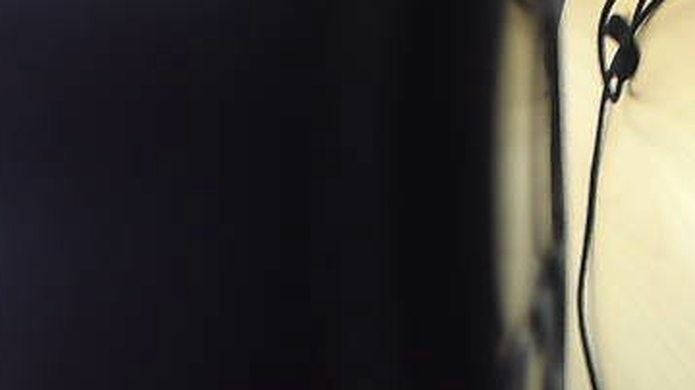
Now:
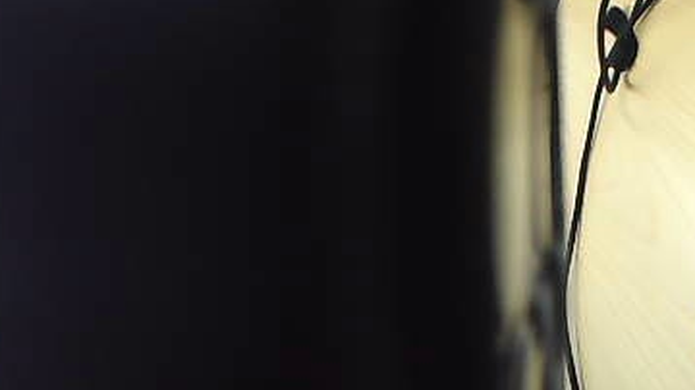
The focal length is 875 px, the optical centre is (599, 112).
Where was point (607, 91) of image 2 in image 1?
[610, 103]
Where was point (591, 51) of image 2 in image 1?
[593, 64]
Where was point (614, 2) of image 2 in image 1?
[614, 12]
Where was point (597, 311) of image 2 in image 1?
[612, 323]
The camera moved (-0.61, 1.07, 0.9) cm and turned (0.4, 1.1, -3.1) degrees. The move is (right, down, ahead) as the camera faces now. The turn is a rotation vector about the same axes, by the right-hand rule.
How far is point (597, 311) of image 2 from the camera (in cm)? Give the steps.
Same point in image 1: (612, 323)
Lens distortion: small
With the camera's turn undone = (612, 323) rotated by (-0.4, -1.1, 3.1) degrees = (584, 329)
Shift in y = 329 - 311 = 18 px
Pixels from centre = 329 - 112 = 217 px
Depth = (focal length × move down - pixels from centre × move ahead) / shift = (875 × 1.07 - 217 × 0.9) / 18 = (936.25 - 195.3) / 18 = 740.95 / 18 = 41.2 cm
